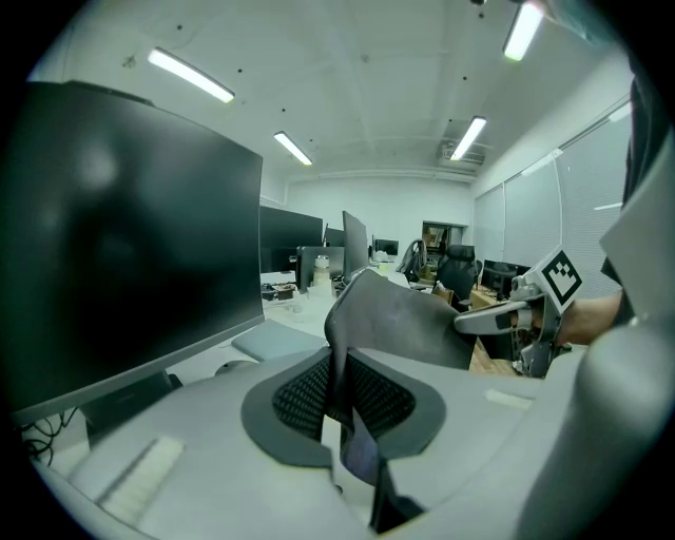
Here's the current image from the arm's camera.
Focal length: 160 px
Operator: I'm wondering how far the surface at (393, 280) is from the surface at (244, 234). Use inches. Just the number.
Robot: 51.1
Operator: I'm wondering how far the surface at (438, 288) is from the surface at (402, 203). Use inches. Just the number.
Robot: 116.7
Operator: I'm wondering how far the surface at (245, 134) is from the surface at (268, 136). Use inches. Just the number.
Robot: 19.9
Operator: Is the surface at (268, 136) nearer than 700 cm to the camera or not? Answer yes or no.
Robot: Yes.
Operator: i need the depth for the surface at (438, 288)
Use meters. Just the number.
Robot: 1.523
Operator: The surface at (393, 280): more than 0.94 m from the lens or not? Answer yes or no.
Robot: Yes.
